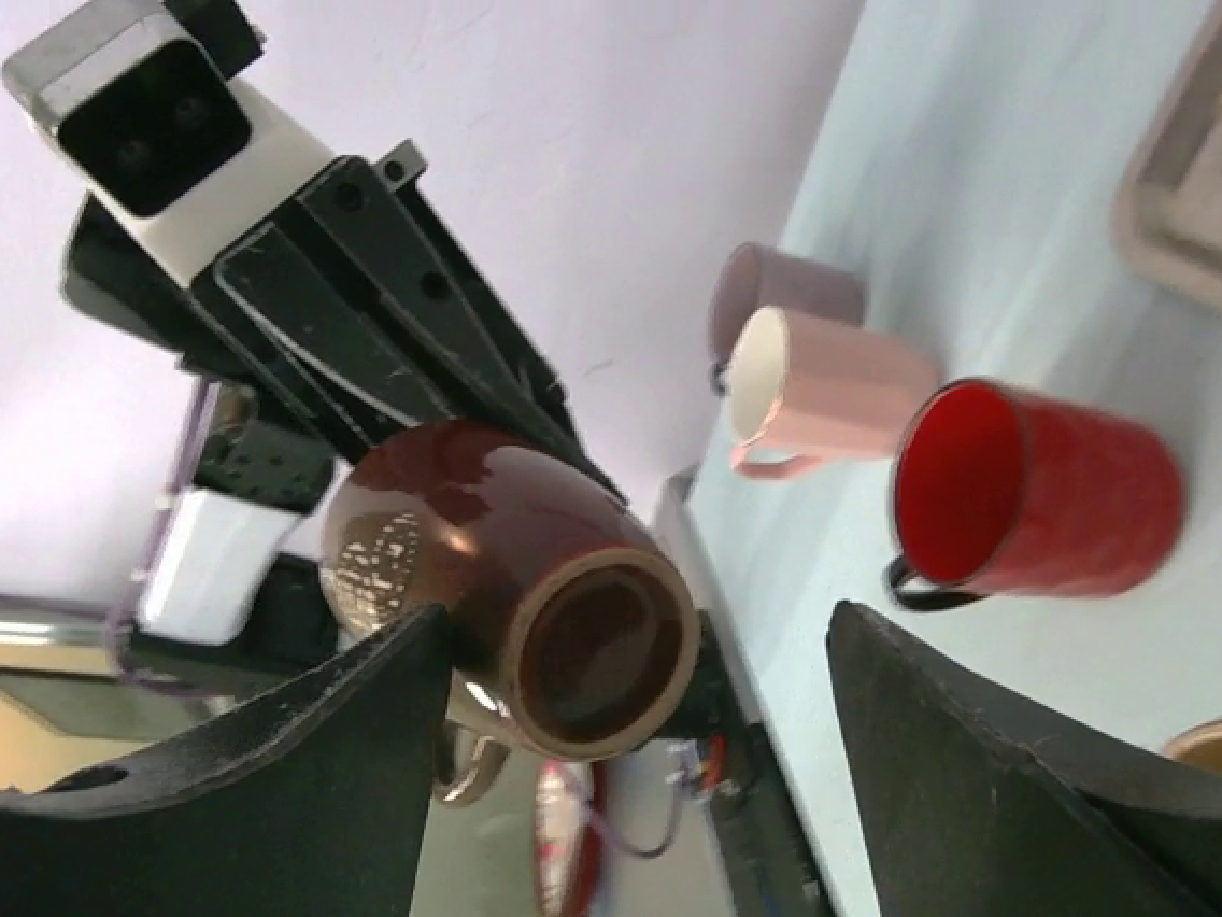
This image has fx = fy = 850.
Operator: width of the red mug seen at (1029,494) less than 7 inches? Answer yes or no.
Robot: yes
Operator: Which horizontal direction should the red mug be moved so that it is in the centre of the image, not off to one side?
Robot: left
